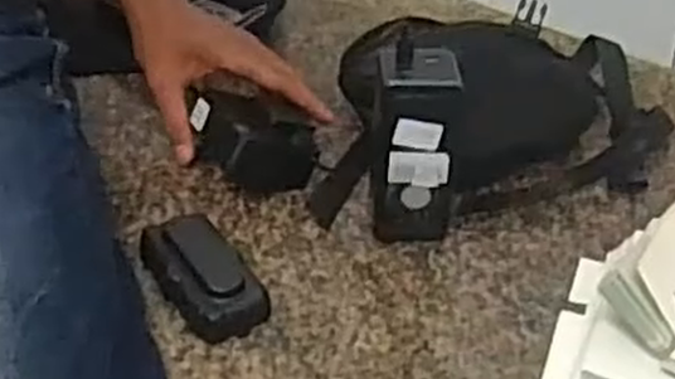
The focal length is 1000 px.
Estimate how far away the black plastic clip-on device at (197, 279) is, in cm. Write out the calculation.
Edges: (162, 221), (246, 335)
Real size ≈ 9.3 cm
Apparent size = √((246 - 162)² + (335 - 221)²) = 142 px
Depth = focal length · real size / apparent size = 1000 · 9.3 / 142 = 65.5 cm
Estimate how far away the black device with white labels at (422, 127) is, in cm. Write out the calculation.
Edges: (409, 36), (396, 242)
Real size ≈ 14.2 cm
Apparent size = √((409 - 396)² + (242 - 36)²) = 206 px
Depth = focal length · real size / apparent size = 1000 · 14.2 / 206 = 68.9 cm
